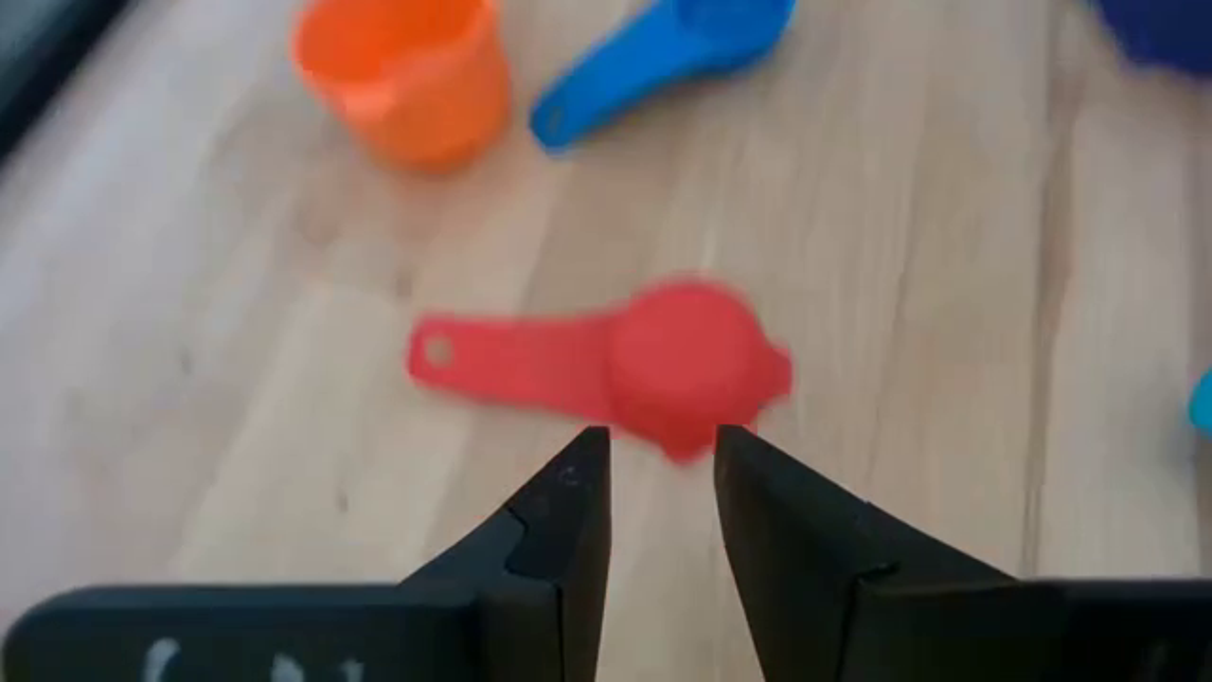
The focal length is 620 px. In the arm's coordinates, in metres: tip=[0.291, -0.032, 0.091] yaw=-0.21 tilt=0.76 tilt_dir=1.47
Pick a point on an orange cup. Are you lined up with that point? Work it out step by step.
Orange cup: pixel (392, 97)
Where the gripper would land if it went straight down: (674, 529)
Error right in the picture ≈ -0.102 m
Error up in the picture ≈ 0.155 m
Picture right, in the arm's axes = (cos(yaw), sin(yaw)) = (cos(-0.21), sin(-0.21)) = (0.978, -0.208)
Picture up, in the arm's axes = (-sin(yaw), cos(yaw)) = (0.208, 0.978)
Move = error right × picture right + error up × picture up = -0.102 × (0.978, -0.208) + 0.155 × (0.208, 0.978) = (-0.068, 0.173) m
New position = tip + move = (0.291, -0.032) + (-0.068, 0.173) = (0.223, 0.141) m
Distance to move = √((-0.068)² + 0.173²) = 0.186 m
Lined up (within 0.02 m)? 0.186 ≥ 0.02, so no
